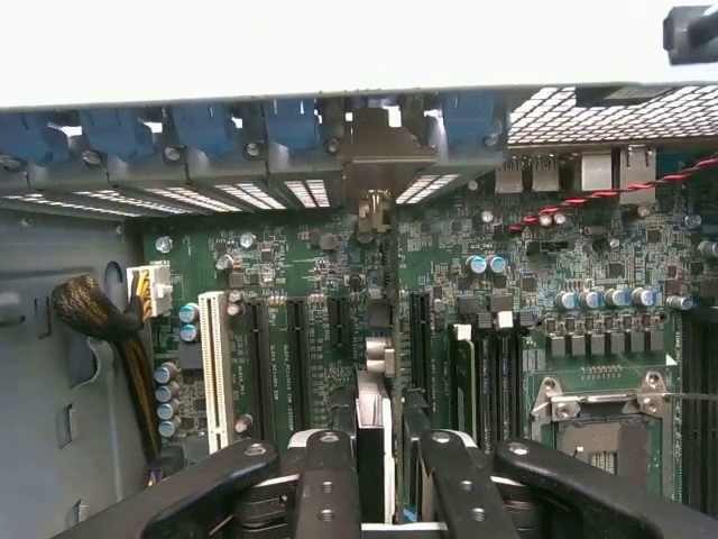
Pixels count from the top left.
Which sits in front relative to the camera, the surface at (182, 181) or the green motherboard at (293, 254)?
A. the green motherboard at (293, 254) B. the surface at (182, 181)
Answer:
B. the surface at (182, 181)
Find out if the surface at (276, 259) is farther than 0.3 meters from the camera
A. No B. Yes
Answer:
A. No
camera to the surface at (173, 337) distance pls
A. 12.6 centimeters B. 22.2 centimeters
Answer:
B. 22.2 centimeters
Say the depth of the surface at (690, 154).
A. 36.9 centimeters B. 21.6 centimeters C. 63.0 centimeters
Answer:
B. 21.6 centimeters
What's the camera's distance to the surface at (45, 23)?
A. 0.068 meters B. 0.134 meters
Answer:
A. 0.068 meters
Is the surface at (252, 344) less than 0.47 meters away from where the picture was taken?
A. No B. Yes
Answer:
B. Yes
